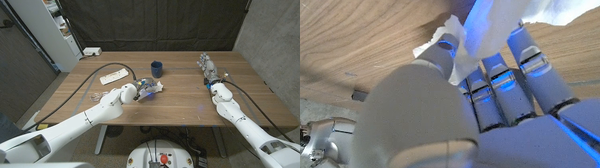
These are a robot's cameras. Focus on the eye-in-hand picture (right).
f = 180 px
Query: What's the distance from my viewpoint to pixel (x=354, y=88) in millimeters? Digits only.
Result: 475
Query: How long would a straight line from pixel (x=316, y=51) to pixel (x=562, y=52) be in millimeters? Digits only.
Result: 359
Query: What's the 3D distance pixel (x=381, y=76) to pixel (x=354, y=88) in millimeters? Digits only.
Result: 161
